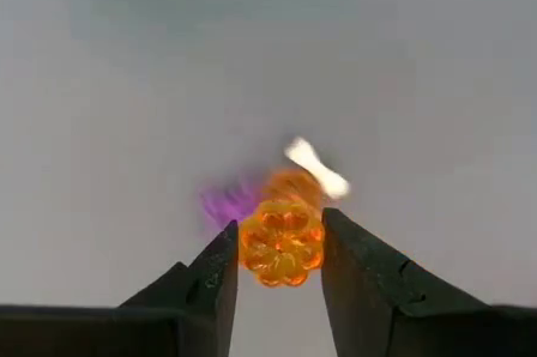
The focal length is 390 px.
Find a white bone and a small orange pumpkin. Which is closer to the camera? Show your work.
White bone: pixel (317, 168), depth ≈ 14.9 cm
Small orange pumpkin: pixel (282, 243), depth ≈ 10.0 cm
Compare the depths: 10.0 < 14.9
Closer to the camera: small orange pumpkin
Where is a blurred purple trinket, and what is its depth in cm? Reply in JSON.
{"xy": [224, 204], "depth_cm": 15.6}
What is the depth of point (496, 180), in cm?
15.7
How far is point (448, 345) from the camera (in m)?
0.046
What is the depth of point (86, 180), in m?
0.153
